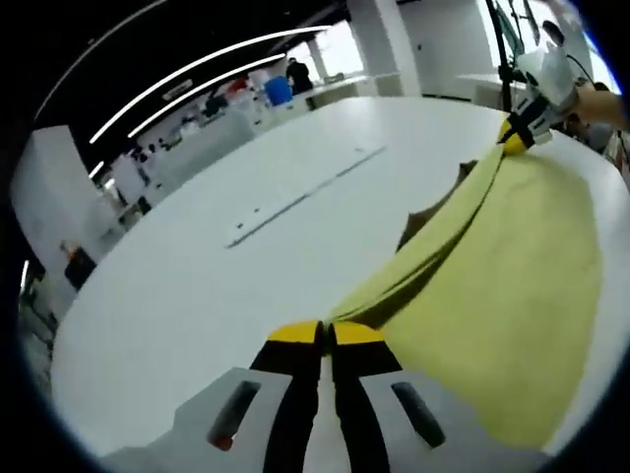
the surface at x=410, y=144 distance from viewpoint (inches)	12.2
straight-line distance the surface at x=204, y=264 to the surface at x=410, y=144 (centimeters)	36.9
